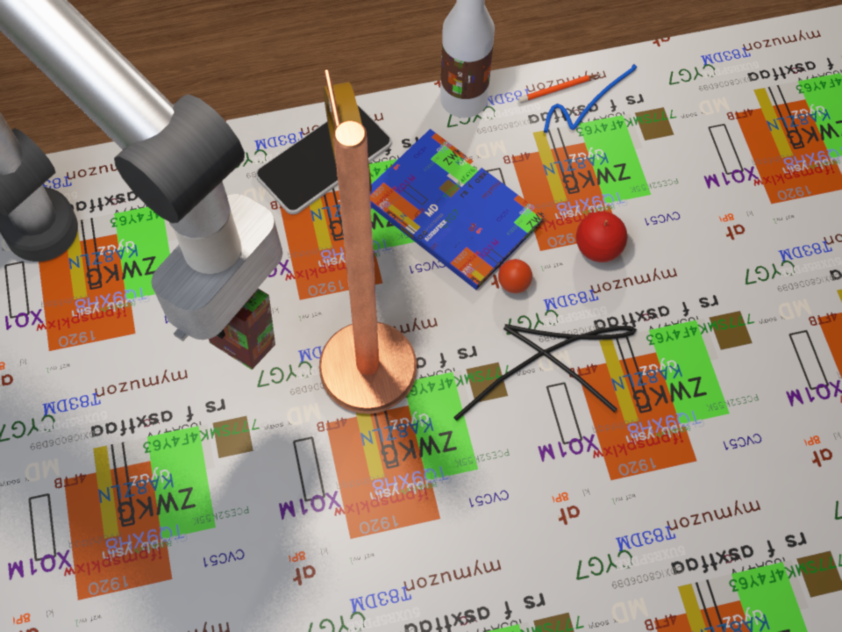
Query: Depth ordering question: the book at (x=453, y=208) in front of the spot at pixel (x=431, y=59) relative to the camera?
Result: yes
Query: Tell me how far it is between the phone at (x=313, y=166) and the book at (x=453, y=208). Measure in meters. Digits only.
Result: 0.18
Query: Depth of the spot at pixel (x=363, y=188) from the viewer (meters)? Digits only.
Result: 1.03
